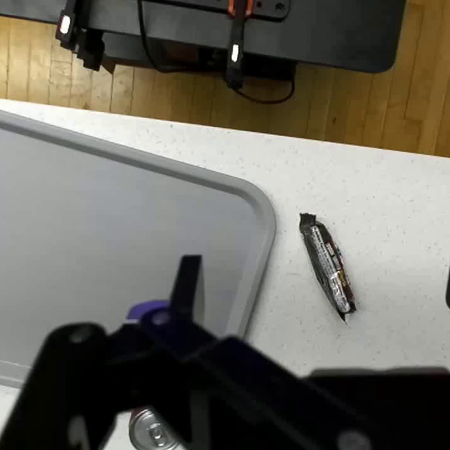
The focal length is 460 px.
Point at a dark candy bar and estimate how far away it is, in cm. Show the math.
Position in the image: (324, 250)
Edges: (310, 214), (346, 314)
Size in pixels = sqrt((346 - 310)^2 + (314 - 214)^2) = 106 px
True size ≈ 12.6 cm
Distance from the camera = focal length * true size / size in pixels = 460 * 12.6 / 106 = 54.7 cm
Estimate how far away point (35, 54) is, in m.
1.289
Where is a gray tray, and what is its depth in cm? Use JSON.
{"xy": [43, 220], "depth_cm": 51.5}
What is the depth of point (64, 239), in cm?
52.1
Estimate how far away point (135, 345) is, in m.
0.109
